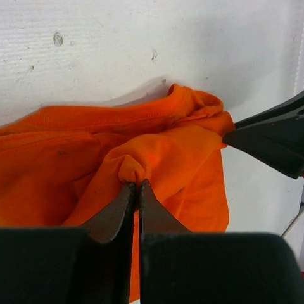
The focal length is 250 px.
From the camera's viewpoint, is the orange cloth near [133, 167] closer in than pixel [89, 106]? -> yes
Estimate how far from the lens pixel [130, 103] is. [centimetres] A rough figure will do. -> That's 22 centimetres.
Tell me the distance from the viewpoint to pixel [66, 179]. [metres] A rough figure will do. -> Depth: 0.18 metres.
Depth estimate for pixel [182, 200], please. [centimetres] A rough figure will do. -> 25 centimetres from the camera.
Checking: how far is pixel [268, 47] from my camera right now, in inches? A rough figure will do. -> Its depth is about 15 inches.
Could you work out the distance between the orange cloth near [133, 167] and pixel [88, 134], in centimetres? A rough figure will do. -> approx 5 centimetres
